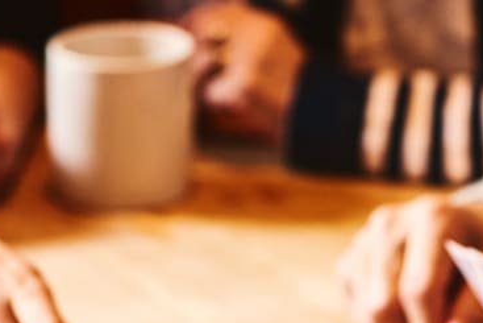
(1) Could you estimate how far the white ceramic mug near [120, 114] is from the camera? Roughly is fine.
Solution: 1.3 m
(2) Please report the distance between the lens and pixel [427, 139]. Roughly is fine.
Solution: 1.4 m
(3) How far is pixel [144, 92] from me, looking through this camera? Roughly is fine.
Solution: 1.3 m
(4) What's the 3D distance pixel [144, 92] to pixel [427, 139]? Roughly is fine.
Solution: 0.2 m
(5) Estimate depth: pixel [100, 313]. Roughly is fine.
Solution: 1.2 m
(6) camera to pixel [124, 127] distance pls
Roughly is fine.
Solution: 1.3 m
